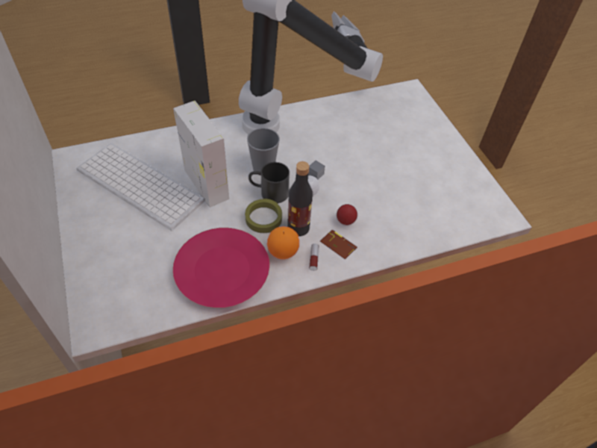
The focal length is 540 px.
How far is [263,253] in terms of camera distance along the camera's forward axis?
1.33 m

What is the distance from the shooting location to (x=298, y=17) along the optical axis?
4.653 feet

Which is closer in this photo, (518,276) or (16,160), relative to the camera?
(518,276)

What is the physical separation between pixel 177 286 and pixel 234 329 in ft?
2.15

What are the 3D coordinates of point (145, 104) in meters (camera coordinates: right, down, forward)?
(-0.801, -0.621, 2.803)

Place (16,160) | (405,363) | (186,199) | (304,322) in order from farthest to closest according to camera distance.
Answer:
(186,199) > (16,160) > (405,363) > (304,322)

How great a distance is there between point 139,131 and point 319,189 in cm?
149.6

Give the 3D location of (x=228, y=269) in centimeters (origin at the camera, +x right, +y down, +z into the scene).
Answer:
(-17.1, 11.1, 131.8)

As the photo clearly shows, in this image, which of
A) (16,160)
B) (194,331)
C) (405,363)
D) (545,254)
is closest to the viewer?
(545,254)

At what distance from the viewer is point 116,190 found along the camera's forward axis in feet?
4.75

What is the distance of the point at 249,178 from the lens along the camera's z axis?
1449mm

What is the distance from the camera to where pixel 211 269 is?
1.32 m

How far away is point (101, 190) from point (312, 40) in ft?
2.35

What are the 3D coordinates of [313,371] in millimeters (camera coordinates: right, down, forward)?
(23, 217, 792)

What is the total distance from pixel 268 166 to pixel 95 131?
1.56 meters

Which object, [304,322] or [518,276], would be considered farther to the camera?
[518,276]

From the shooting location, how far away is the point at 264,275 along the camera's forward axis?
4.241ft

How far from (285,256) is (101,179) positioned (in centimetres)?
56.6

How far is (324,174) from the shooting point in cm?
153.5

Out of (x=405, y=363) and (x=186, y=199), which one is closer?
(x=405, y=363)

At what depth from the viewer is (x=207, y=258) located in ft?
4.38

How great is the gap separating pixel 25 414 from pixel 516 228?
4.066 ft

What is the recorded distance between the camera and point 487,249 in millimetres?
2309
